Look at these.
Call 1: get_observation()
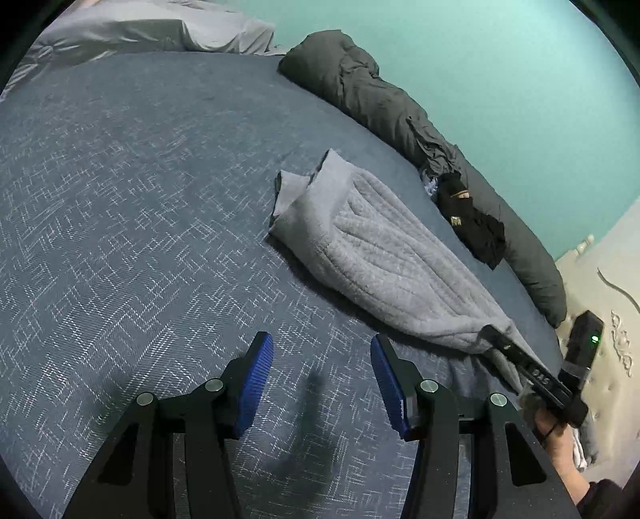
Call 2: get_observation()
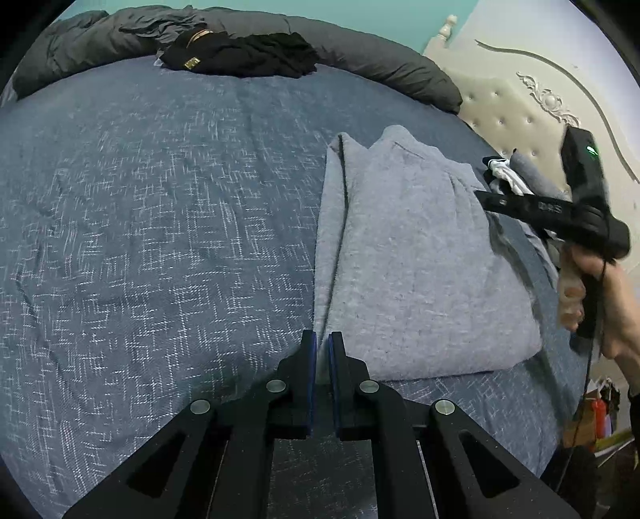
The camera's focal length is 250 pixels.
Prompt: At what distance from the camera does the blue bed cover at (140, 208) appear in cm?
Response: 14.9 cm

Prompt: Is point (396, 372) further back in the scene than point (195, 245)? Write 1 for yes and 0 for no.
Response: 0

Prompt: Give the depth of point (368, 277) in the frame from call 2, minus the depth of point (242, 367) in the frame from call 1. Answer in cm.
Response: 6.5 cm

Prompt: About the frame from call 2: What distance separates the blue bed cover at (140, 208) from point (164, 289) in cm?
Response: 7.5 cm

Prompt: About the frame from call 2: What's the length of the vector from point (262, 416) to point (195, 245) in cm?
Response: 13.4 cm

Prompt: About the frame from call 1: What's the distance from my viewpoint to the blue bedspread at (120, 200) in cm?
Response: 13.6 cm

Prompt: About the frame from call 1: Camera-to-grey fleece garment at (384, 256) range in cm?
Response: 21.1 cm

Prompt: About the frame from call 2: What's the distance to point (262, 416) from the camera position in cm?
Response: 6.1 cm

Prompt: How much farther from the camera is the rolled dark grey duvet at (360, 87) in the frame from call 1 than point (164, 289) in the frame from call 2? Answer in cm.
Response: 45.8 cm

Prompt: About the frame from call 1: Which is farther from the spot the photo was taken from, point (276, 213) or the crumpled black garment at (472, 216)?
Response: The crumpled black garment at (472, 216)

